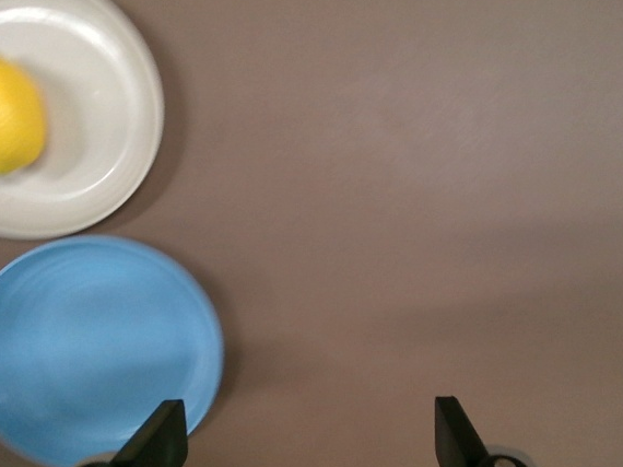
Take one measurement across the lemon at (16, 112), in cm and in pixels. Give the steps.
Actual size ≈ 7.3 cm
Edge pixels: (16, 66), (16, 168)
Size in pixels = 168 - 66 = 102 px
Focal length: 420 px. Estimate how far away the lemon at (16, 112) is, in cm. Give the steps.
Depth = focal length · actual size / size in pixels = 420 · 7.3 / 102 = 30.1 cm
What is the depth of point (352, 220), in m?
0.38
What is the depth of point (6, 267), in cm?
32.3
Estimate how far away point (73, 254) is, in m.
0.34
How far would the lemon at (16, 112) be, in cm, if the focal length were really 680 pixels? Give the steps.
Depth = focal length · actual size / size in pixels = 680 · 7.3 / 102 = 48.7 cm
